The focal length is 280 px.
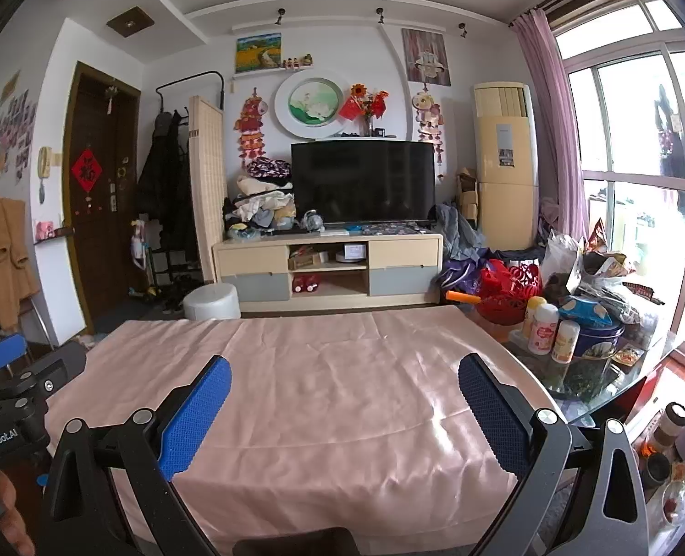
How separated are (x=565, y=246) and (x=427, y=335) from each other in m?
0.52

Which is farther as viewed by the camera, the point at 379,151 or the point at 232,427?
the point at 379,151

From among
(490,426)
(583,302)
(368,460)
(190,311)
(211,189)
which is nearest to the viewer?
(490,426)

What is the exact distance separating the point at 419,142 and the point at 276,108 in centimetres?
116.5

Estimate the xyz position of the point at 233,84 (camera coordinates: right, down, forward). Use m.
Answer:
(-0.908, -1.625, 1.821)

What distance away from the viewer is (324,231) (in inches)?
74.63

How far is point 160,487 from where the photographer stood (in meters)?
0.04

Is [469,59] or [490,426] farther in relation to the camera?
[469,59]

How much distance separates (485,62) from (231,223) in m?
2.67

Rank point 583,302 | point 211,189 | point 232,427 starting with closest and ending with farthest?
point 232,427 → point 583,302 → point 211,189

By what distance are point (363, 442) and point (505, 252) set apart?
182.1 cm

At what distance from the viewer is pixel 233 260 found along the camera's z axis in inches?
66.96

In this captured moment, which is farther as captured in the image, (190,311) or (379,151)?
(379,151)

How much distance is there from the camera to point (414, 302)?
1822 mm

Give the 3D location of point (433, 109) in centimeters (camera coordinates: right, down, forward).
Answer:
(75.9, -141.1, 196.4)

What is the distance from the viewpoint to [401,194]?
80.31 inches

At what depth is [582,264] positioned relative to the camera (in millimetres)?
554

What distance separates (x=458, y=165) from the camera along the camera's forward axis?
6.878 feet

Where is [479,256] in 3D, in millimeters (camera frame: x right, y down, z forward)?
(935, -147, 1769)

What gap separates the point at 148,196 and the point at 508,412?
2491 millimetres

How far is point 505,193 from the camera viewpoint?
1.73m

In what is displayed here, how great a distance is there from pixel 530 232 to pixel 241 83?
2545 mm

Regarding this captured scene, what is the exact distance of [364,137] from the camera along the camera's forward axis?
6.511 ft
